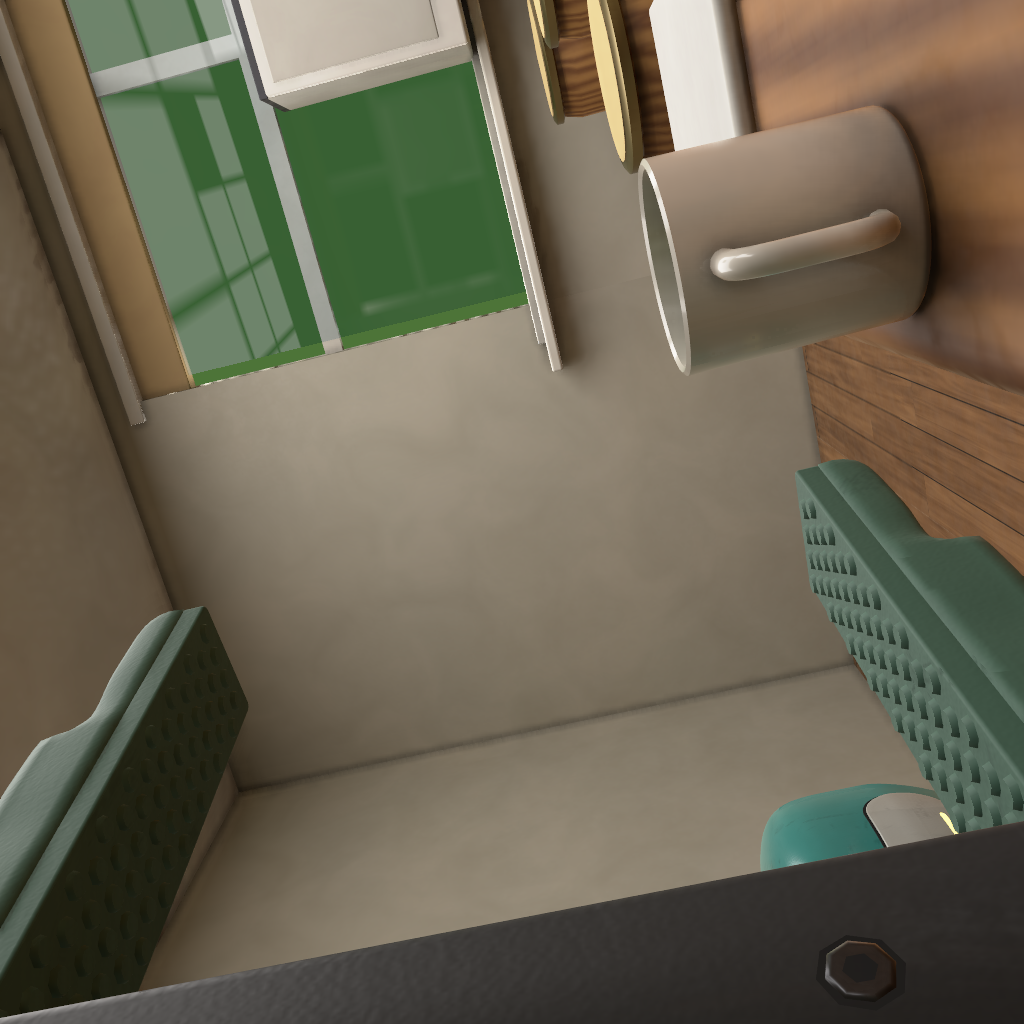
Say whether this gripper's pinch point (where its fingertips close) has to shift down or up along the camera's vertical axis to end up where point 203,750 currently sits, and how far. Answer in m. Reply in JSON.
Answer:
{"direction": "down", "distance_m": 0.021}

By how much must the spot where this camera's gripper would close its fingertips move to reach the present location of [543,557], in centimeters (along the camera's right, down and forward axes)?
(12.8, 17.2, 382.9)

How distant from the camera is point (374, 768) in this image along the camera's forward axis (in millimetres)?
4219

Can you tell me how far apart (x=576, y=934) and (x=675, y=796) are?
3.606 m

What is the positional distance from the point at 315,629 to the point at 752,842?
1.938 m

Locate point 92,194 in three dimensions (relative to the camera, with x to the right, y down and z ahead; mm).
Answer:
(-1568, -1186, 3667)

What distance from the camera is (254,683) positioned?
416.7 centimetres

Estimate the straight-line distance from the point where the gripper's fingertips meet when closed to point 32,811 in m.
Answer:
0.071

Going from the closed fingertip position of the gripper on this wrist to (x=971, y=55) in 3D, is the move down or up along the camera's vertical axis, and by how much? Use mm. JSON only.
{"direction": "up", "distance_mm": 154}

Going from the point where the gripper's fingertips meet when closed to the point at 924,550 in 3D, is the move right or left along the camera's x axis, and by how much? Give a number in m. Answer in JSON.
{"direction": "right", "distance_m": 0.049}

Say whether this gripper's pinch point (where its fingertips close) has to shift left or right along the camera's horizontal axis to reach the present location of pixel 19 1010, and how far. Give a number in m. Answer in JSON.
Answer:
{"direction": "left", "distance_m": 0.045}

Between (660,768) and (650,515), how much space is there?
0.979 meters

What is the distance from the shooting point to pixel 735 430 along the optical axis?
3.820 metres

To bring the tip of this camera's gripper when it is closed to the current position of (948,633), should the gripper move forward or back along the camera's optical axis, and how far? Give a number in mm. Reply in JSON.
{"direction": "back", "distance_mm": 51}

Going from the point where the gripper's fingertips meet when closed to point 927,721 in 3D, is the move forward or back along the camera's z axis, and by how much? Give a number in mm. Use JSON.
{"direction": "back", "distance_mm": 47}

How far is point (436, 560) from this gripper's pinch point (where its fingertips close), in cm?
386.1

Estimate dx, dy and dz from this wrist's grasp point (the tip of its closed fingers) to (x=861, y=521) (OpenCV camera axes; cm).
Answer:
(4.5, -1.1, -2.7)

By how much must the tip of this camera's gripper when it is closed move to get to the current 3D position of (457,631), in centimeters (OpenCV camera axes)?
(-22.6, 48.4, 392.7)

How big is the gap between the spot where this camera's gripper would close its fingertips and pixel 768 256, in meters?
0.221

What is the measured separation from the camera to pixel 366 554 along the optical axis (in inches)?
157.34
